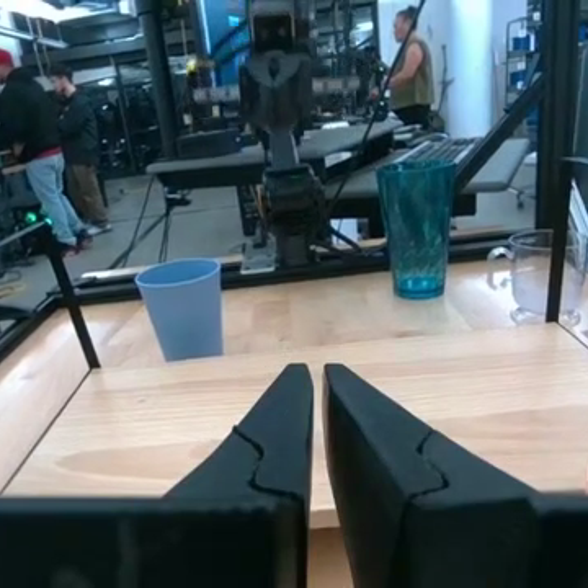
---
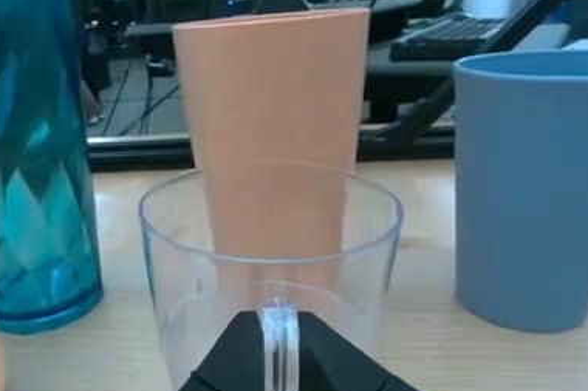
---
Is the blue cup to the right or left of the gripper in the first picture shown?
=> left
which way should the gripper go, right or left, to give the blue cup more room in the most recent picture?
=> left
